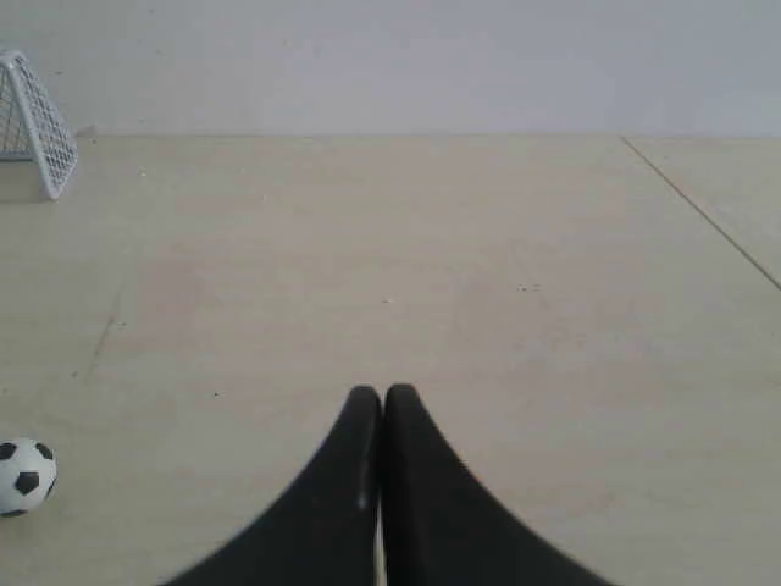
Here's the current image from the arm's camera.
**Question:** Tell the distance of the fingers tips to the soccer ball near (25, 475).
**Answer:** 0.238 meters

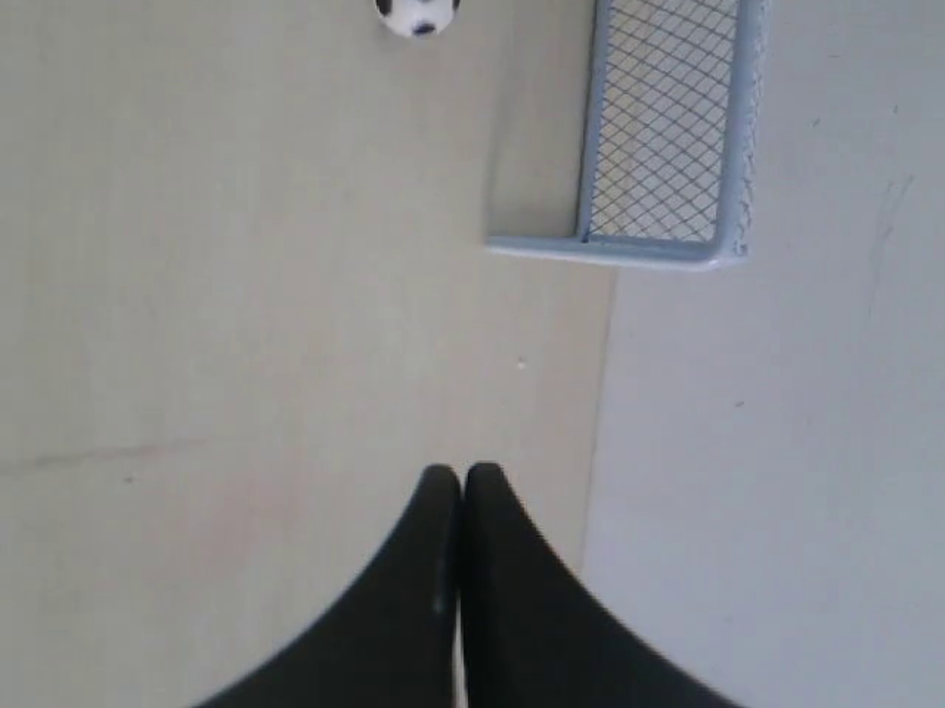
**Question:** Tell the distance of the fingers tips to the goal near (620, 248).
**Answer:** 0.218 meters

